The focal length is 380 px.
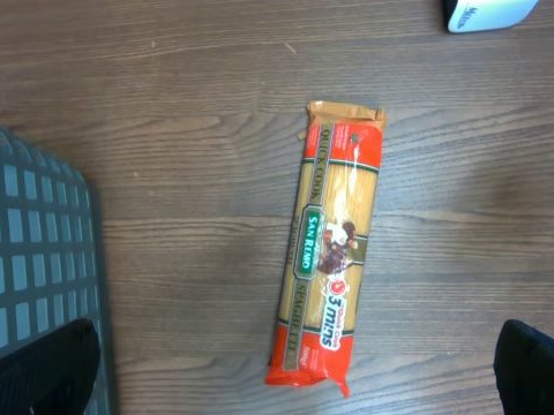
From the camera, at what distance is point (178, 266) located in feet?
1.473

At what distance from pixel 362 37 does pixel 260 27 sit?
0.416ft

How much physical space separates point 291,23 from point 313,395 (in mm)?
443

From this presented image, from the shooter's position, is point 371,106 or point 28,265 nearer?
point 28,265

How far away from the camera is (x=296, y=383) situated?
397 millimetres

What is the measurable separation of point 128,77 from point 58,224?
21.7cm

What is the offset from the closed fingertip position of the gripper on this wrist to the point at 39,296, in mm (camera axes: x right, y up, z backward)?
(-194, -38, -212)

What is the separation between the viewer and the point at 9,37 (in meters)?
0.494

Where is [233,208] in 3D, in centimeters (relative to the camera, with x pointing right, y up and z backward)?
(-5.1, -0.1, -44.8)

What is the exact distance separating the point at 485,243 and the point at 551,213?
8.3 centimetres

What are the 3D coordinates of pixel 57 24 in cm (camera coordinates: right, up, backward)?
(-28.3, 23.6, -48.9)

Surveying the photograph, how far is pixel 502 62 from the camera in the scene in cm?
43.2

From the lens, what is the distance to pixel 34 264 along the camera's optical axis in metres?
0.306

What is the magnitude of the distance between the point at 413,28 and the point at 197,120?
0.285 m

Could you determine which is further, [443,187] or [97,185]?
[97,185]

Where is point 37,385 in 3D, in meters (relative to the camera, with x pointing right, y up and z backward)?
(-0.046, -0.035, -0.074)

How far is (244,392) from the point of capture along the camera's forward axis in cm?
43.0

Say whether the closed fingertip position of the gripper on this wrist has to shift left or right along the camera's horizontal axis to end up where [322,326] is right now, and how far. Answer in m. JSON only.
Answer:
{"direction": "right", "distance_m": 0.045}

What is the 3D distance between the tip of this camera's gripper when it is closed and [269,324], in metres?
0.353

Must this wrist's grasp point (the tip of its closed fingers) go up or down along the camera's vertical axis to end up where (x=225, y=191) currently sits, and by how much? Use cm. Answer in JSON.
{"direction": "up", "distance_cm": 5.2}

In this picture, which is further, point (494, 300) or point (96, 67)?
point (96, 67)

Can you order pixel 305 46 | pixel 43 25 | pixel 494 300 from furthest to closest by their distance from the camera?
pixel 43 25 > pixel 305 46 > pixel 494 300

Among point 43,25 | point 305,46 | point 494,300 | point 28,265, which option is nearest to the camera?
point 28,265

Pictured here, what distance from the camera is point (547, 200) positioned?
41.5 centimetres

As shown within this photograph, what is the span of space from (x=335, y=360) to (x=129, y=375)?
24.4 centimetres

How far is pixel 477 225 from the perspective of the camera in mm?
420

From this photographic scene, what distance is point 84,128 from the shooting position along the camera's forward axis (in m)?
0.474
